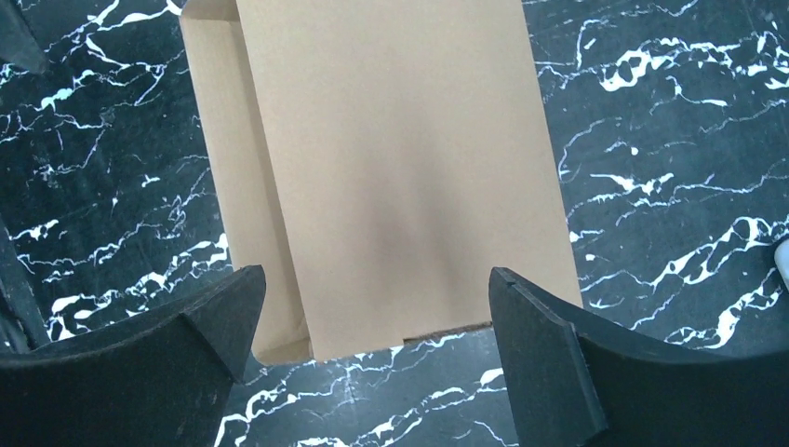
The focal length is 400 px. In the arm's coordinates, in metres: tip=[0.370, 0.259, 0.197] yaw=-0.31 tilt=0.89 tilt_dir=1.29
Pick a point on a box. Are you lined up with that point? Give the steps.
Box: pixel (370, 102)
Going straight down, the gripper lands at: (386, 257)
Offset right in the image ~ -0.010 m
Offset up in the image ~ 0.100 m
Image right, in the arm's axes = (cos(yaw), sin(yaw)) = (cos(-0.31), sin(-0.31)) = (0.952, -0.305)
Image up, in the arm's axes = (-sin(yaw), cos(yaw)) = (0.305, 0.952)
Move = offset right * image right + offset up * image up = -0.010 * (0.952, -0.305) + 0.100 * (0.305, 0.952) = (0.021, 0.098) m
Target = tip + move = (0.370, 0.259) + (0.021, 0.098) = (0.391, 0.357) m
Distance to move = sqrt(0.021**2 + 0.098**2) = 0.100 m
Lined up (within 0.02 m)? 0.100 >= 0.02, so no
